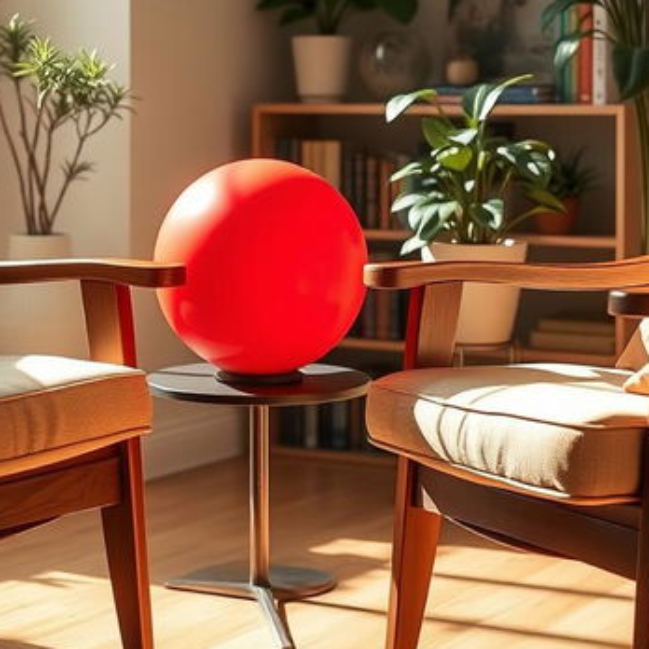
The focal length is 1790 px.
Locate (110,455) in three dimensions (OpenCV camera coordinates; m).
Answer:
(-0.32, 0.20, 2.71)

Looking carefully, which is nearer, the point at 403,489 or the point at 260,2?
the point at 403,489

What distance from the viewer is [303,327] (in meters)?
2.97

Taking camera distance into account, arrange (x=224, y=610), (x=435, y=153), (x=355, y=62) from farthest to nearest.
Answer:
(x=355, y=62)
(x=435, y=153)
(x=224, y=610)

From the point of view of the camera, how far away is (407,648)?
110 inches

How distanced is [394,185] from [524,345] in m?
0.53

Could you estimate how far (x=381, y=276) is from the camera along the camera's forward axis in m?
2.72

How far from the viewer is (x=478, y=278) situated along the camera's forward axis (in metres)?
2.75

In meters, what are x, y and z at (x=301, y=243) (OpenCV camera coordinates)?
(-0.04, -0.13, 2.94)

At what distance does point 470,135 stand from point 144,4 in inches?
33.7

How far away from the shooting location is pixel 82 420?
2.53 m

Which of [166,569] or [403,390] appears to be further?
[166,569]

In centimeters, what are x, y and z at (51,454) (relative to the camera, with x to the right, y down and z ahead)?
(-38, 18, 249)

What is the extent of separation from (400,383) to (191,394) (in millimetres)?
462

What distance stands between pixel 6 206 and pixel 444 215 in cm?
112

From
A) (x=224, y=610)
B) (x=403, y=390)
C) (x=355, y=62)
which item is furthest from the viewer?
(x=355, y=62)

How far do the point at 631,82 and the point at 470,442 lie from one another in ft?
5.41

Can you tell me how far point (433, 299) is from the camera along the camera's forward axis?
2.77 metres

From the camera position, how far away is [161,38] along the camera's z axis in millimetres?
4315

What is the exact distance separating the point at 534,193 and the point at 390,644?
1621mm

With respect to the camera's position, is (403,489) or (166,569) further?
(166,569)

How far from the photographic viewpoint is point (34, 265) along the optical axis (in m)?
2.70

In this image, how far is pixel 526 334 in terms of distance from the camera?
473 cm
